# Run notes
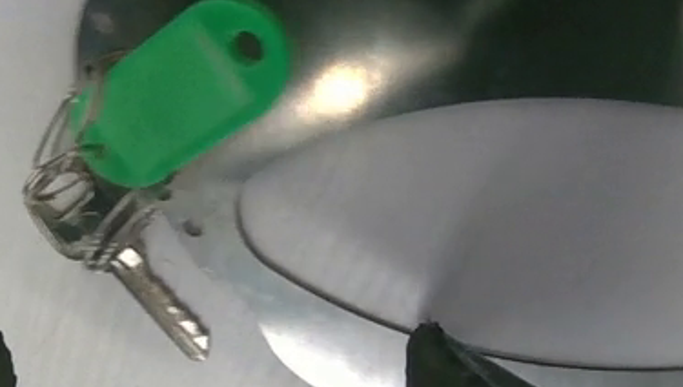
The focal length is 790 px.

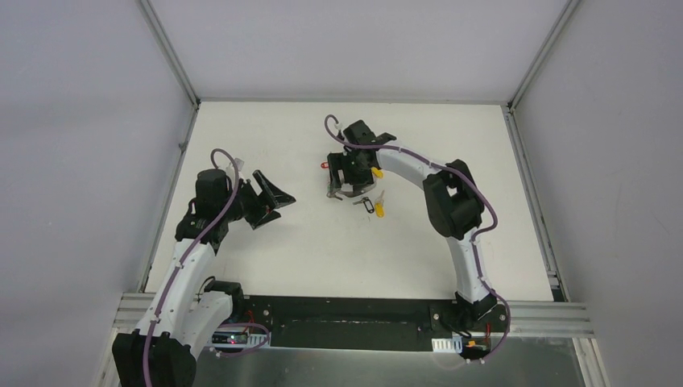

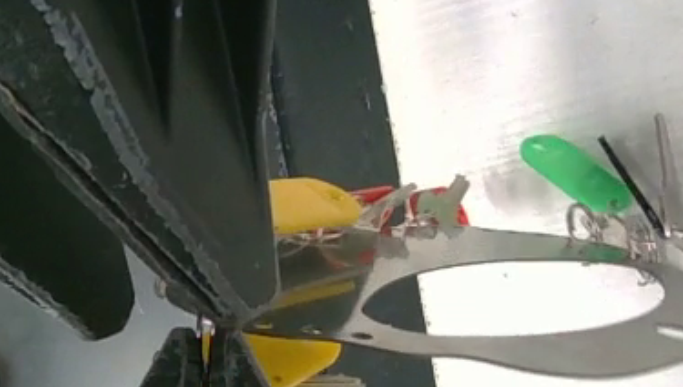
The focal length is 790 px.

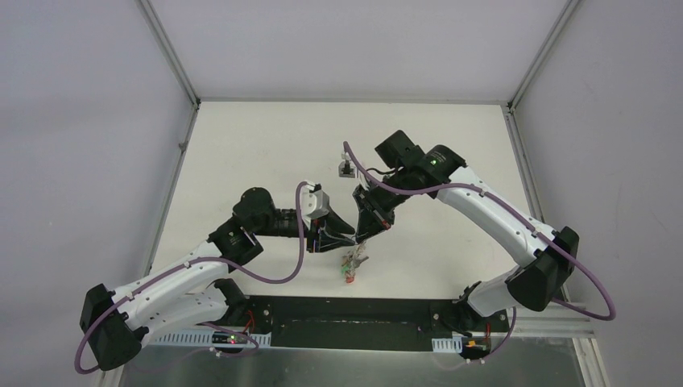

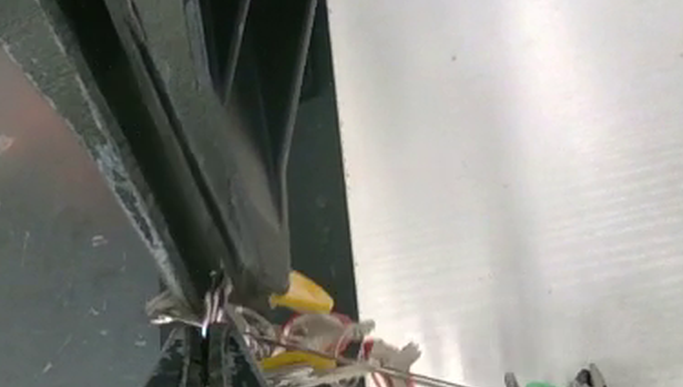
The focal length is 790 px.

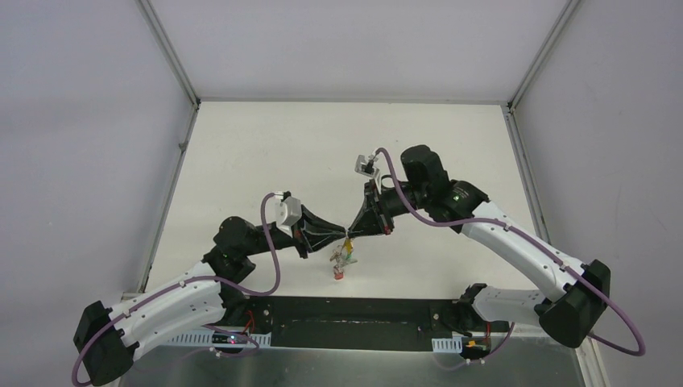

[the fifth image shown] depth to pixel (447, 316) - 39 cm
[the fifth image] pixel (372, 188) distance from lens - 43 cm
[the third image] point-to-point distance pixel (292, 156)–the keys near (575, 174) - 14 cm
